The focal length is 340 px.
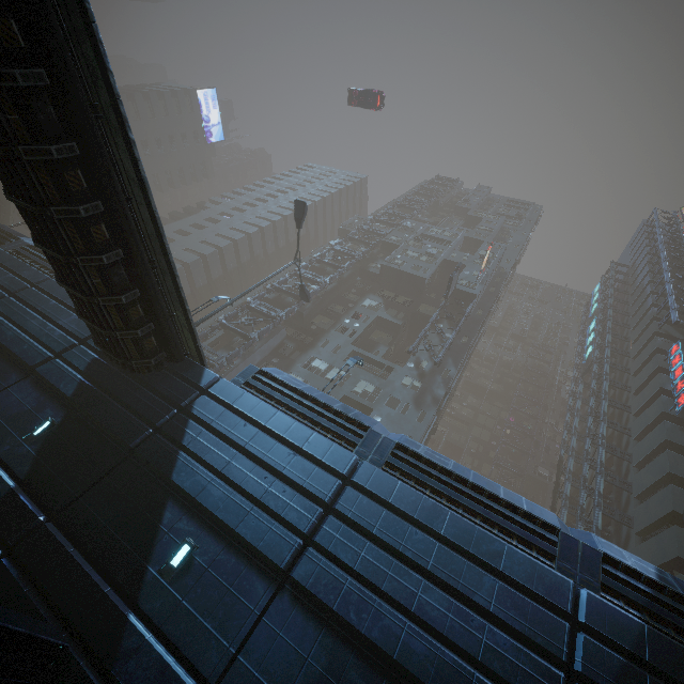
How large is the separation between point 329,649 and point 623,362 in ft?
149

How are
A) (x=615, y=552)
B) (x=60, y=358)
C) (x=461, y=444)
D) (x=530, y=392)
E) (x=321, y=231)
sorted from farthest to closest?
(x=321, y=231)
(x=530, y=392)
(x=461, y=444)
(x=60, y=358)
(x=615, y=552)

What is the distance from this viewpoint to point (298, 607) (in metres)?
7.80

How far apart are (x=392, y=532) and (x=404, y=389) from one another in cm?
2279

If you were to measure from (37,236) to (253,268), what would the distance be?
169ft

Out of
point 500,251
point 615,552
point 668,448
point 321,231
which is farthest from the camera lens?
point 321,231

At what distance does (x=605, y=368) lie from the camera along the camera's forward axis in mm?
36219

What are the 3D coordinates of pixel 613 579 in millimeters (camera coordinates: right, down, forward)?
(7021, 6138, 8828)

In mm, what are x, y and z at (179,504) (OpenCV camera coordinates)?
(-4479, 4479, 9398)

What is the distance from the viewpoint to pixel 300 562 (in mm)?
8281

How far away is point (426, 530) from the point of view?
9000 millimetres

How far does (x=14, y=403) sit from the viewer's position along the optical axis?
11.7 metres

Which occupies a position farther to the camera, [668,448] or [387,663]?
[668,448]

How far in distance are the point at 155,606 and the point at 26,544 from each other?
372 centimetres

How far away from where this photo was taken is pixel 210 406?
38.2 feet

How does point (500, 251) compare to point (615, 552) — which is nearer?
point (615, 552)

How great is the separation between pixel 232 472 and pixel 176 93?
3242 inches

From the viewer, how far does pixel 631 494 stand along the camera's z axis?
86.1 feet

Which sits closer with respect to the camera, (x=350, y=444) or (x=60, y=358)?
(x=350, y=444)

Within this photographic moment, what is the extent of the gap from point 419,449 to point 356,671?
592 centimetres

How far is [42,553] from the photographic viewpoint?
8250mm

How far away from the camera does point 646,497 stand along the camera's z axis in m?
25.2

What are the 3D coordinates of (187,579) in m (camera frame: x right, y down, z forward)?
(-3.67, 5.65, 8.12)
